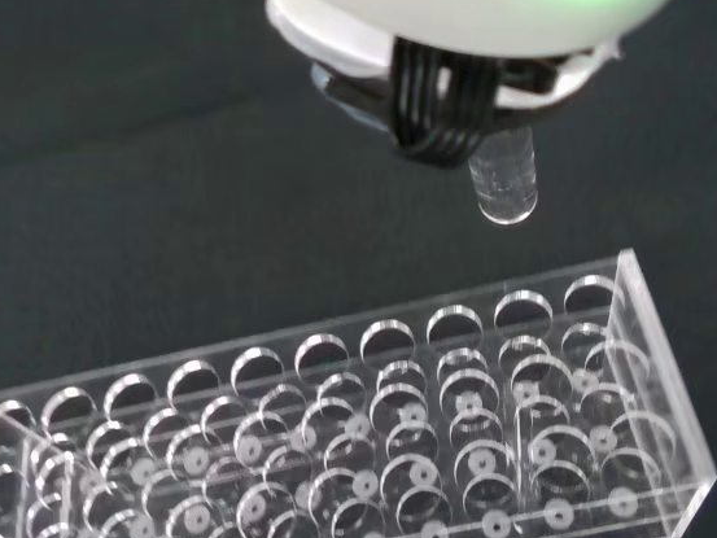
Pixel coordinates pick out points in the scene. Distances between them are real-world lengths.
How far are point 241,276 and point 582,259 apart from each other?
0.163 meters

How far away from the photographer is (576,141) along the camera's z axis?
39.8cm

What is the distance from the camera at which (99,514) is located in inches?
13.34

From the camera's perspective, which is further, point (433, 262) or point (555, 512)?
point (433, 262)

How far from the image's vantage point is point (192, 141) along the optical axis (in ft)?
1.462

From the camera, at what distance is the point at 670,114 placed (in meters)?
0.397

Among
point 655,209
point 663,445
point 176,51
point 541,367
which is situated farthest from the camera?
point 176,51

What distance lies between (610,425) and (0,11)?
0.473m

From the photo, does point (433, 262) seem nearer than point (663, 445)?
No

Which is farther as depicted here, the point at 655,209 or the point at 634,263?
the point at 655,209

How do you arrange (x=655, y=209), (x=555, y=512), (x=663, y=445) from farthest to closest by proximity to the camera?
(x=655, y=209) > (x=555, y=512) > (x=663, y=445)

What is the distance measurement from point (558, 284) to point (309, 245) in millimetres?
122

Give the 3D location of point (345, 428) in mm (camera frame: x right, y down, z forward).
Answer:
(-6, 69, 340)

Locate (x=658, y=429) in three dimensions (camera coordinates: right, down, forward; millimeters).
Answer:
(104, 56, 278)

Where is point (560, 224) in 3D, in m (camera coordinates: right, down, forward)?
(0.095, -0.021, 0.375)

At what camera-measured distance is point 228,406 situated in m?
0.355

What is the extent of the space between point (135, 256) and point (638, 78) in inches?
10.83

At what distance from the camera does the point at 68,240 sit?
0.425 metres

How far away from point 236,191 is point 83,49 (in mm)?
167

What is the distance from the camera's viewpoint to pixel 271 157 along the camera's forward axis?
43.0 cm

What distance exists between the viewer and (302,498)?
32.7 centimetres

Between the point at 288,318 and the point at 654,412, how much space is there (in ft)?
0.556

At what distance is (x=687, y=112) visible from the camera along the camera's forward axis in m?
0.396
